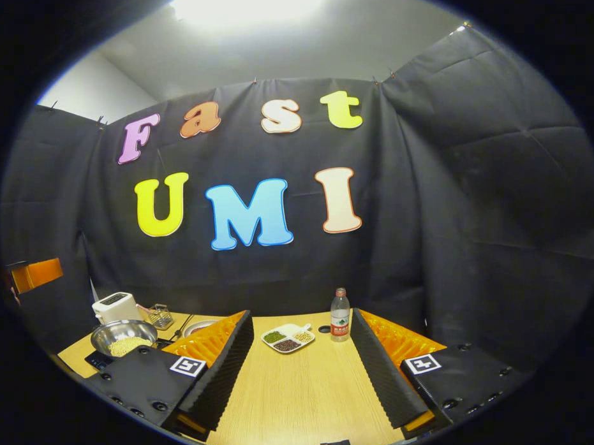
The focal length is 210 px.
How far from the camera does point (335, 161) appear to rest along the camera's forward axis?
861mm

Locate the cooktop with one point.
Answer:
(99,360)

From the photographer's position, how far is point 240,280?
826mm

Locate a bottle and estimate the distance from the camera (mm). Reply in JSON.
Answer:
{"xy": [341, 306], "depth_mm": 574}

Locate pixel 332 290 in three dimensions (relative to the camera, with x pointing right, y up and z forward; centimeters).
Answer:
(15.7, -34.0, 84.8)

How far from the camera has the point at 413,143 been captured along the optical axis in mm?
751

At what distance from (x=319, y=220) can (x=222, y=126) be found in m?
0.682

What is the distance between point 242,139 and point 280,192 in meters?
0.332

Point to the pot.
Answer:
(122, 333)

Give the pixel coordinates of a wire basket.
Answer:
(161, 315)

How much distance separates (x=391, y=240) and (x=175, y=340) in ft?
3.292

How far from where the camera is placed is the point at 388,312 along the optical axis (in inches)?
31.39

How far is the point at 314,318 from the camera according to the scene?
76.7 cm

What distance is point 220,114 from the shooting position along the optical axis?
2.728 ft

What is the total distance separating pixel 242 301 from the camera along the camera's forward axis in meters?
0.823

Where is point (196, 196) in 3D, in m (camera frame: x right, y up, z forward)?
(-0.442, 0.135, 0.821)

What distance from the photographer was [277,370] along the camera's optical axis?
438 millimetres

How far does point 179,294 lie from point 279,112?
1.092 meters
